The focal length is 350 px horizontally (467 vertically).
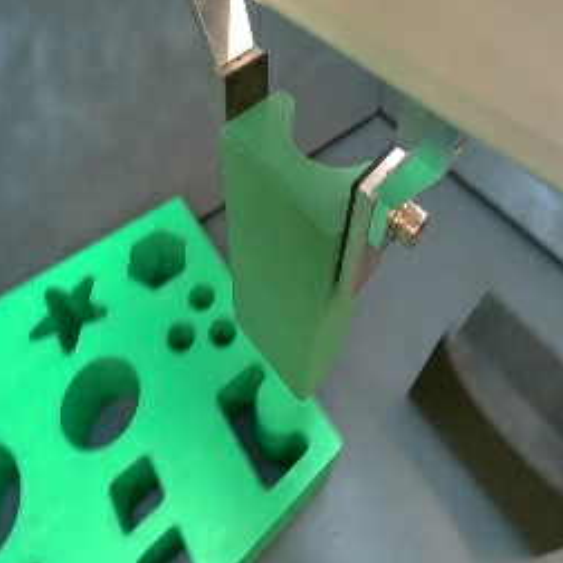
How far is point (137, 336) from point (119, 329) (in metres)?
0.015

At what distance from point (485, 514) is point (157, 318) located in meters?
0.275

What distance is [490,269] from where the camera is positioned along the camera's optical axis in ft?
1.269

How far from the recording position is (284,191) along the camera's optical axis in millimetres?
121

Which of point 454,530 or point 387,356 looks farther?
point 387,356

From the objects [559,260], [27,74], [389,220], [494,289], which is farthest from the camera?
[559,260]

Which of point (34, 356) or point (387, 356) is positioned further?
point (387, 356)

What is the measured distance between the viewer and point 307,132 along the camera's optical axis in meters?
0.453

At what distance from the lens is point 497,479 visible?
256mm

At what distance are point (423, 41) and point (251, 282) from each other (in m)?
0.118

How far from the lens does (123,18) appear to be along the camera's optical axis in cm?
33.4

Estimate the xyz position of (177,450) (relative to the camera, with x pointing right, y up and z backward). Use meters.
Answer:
(-0.068, -0.082, -0.224)

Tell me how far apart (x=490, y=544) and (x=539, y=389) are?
109 mm

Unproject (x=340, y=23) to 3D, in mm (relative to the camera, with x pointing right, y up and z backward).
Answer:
(12, 39, -71)

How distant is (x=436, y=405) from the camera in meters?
0.280

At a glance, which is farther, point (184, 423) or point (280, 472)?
point (280, 472)

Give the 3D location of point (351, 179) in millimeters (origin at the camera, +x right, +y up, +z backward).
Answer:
(25, 27, -125)

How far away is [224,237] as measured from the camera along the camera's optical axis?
383mm

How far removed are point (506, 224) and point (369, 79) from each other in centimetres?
23.2

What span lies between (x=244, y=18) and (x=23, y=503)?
234 mm

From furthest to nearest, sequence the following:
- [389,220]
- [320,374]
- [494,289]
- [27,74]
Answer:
[494,289] → [27,74] → [320,374] → [389,220]

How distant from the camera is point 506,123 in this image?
0.058 metres

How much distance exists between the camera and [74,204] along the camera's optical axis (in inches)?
12.68
